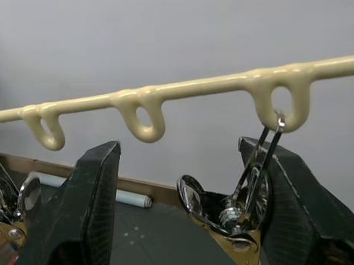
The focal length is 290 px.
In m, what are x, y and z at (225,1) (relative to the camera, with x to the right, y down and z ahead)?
(0.120, -0.327, 0.723)

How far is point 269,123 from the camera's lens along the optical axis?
0.309 ft

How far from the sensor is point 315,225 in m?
0.06

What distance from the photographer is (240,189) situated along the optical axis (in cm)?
9.8

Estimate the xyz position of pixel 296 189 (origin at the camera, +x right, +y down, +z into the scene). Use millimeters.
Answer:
(28, 13, 71)

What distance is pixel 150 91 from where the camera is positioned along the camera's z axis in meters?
0.10

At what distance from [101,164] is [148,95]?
0.03 meters

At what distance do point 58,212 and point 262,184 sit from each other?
0.06 meters

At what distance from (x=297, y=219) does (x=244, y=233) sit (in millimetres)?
27

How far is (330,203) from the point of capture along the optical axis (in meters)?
0.07

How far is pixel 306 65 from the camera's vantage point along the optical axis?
8.4cm

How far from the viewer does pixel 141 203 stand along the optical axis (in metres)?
1.08

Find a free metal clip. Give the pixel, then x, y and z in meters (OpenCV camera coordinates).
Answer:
(237,212), at (0.019, 0.025, 0.096)

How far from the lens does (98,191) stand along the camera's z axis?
71 mm
